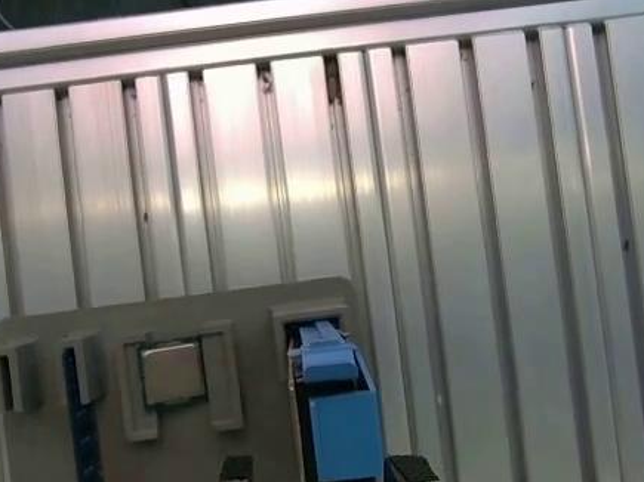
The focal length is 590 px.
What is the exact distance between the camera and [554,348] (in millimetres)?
349

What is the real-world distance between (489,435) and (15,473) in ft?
0.892

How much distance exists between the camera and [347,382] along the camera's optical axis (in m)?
0.183

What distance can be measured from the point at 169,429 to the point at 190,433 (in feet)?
0.039

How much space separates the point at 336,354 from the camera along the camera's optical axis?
18.1cm

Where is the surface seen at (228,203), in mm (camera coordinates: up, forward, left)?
(22, 341, 54)

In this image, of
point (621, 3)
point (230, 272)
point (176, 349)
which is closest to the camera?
point (176, 349)

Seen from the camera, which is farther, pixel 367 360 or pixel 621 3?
pixel 621 3

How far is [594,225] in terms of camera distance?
0.356 metres

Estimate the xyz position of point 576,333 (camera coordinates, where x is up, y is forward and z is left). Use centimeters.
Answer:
(-5.4, 35.1, -14.8)

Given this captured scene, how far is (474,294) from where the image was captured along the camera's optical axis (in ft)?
1.141

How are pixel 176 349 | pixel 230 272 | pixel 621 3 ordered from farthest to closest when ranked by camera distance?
pixel 621 3 → pixel 230 272 → pixel 176 349

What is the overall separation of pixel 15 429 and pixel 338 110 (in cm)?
26.2

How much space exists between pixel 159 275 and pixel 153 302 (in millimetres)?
17

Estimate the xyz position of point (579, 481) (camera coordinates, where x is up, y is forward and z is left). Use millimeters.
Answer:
(-140, 346, -150)

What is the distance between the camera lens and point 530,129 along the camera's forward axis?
1.164 ft

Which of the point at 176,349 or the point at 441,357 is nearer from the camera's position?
the point at 176,349

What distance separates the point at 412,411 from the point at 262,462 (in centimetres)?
9.1

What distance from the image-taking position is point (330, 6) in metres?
0.348

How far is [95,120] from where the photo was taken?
0.338 metres

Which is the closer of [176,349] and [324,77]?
[176,349]

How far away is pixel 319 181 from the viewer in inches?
13.59

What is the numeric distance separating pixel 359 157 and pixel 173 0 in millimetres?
998
